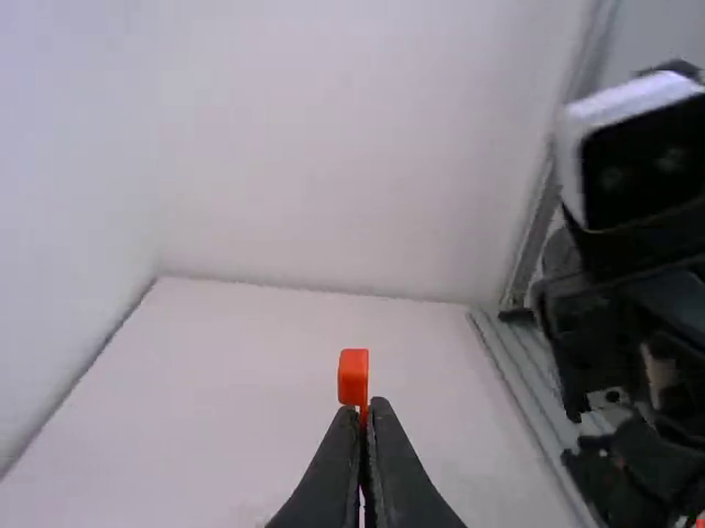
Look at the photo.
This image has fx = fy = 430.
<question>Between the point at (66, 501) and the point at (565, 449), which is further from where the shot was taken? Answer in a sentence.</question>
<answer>I'd go with the point at (565, 449).</answer>
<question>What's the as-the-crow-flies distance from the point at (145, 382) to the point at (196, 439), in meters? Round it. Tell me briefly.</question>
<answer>roughly 0.14 meters</answer>
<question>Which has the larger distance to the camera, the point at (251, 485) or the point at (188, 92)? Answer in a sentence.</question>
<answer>I think the point at (188, 92).</answer>
